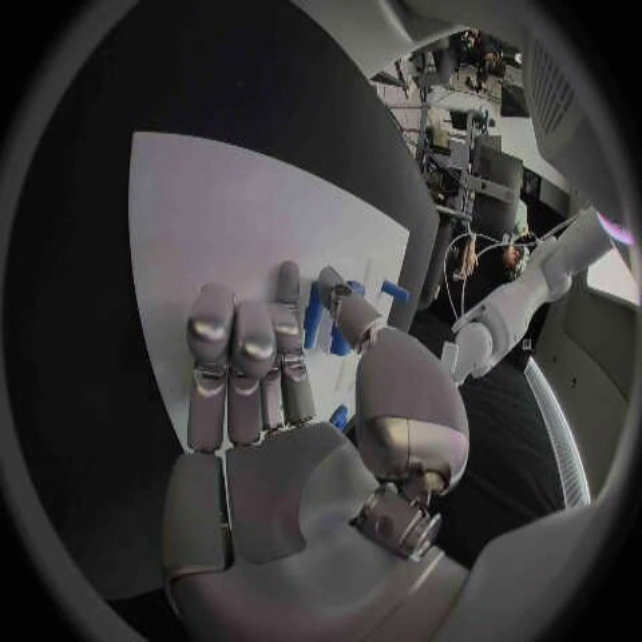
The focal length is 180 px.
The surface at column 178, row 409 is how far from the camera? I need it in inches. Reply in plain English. In camera coordinates, the surface at column 178, row 409 has a depth of 3.9 inches.
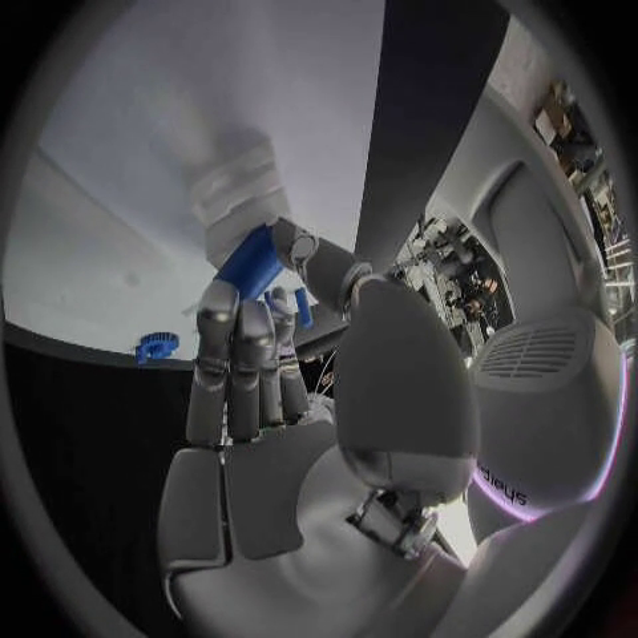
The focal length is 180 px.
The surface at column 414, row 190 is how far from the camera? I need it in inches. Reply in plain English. In camera coordinates, the surface at column 414, row 190 has a depth of 6.0 inches.
